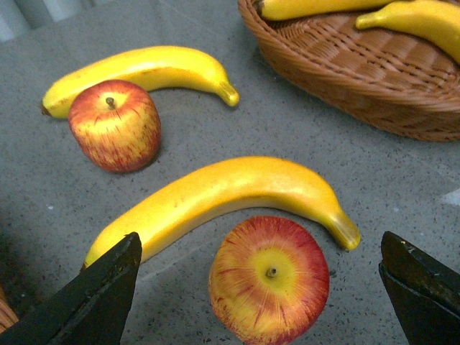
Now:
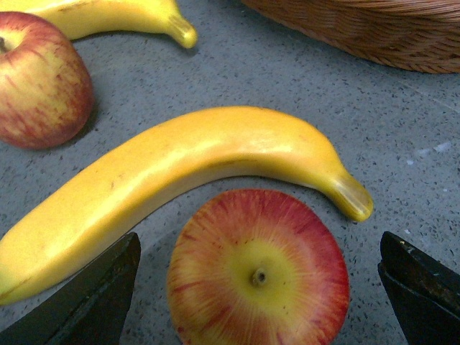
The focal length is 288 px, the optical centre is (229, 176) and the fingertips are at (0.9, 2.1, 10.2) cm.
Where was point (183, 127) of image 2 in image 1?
[227, 168]
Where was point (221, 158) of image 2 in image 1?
[251, 193]
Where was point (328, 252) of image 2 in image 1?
[317, 261]
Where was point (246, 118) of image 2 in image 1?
[271, 166]
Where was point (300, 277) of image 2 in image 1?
[298, 274]
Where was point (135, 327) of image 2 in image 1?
[178, 308]
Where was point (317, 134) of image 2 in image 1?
[322, 182]
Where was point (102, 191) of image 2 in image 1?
[169, 208]
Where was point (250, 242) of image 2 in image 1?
[268, 249]
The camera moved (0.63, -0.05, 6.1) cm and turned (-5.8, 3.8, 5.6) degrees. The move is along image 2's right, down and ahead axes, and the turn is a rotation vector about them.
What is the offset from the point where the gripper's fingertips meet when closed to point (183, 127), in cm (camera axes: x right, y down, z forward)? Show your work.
In image 1: (227, 168)
Lens distortion: small
With the camera's turn undone = (227, 168) rotated by (5.8, -3.8, -5.6) degrees = (206, 140)
Disparity in x = 206 - 183 = 23 px
Pixels from centre = 206 - 229 = -23 px
Depth = (focal length × move right - pixels from centre × move ahead) / disparity = (288 × 0.63 - (-23) × 6.1) / 23 = (181.44 - (-140.3)) / 23 = 321.74 / 23 = 14.0 cm
Right of the camera = (x - centre x) × depth / focal length = (183 - 229) × 14.0 / 288 = -2.2 cm
Down from the camera = (y - centre y) × depth / focal length = (127 - 176) × 14.0 / 288 = -2.4 cm
From the fingertips = (right, down, depth) - fingertips = (-2.2, -2.4, 14.0) - (0.9, 2.1, 10.2) = (-3.1, -4.5, 3.8) cm
Between the fingers? no
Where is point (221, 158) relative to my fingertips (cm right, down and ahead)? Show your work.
In image 1: (251, 193)
Lens distortion: small
With the camera's turn undone = (251, 193) rotated by (5.8, -3.8, -5.6) degrees = (232, 163)
Disparity in x = 232 - 221 = 11 px
Pixels from centre = 232 - 229 = 3 px
Depth = (focal length × move right - pixels from centre × move ahead) / disparity = (288 × 0.63 - 3 × 6.1) / 11 = (181.44 - 18.3) / 11 = 163.14 / 11 = 14.8 cm
Right of the camera = (x - centre x) × depth / focal length = (221 - 229) × 14.8 / 288 = -0.4 cm
Down from the camera = (y - centre y) × depth / focal length = (158 - 176) × 14.8 / 288 = -0.9 cm
From the fingertips = (right, down, depth) - fingertips = (-0.4, -0.9, 14.8) - (0.9, 2.1, 10.2) = (-1.3, -3.0, 4.6) cm
Between the fingers? no
